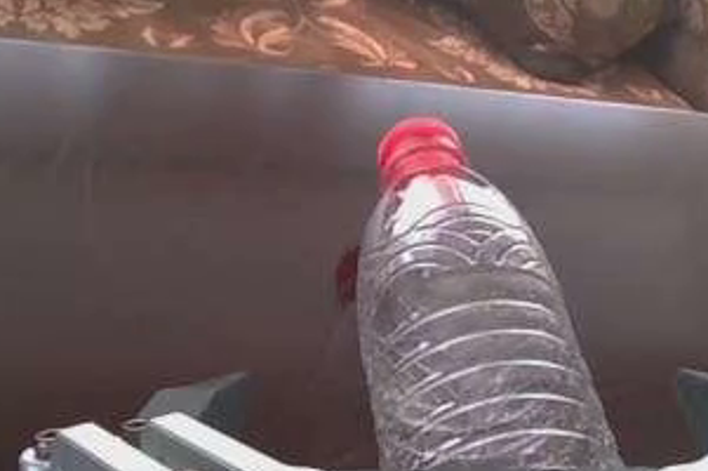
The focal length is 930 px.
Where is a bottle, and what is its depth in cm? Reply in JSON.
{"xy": [473, 363], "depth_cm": 23.9}
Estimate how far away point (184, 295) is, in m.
0.30
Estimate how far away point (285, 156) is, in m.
0.37
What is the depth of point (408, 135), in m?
0.34
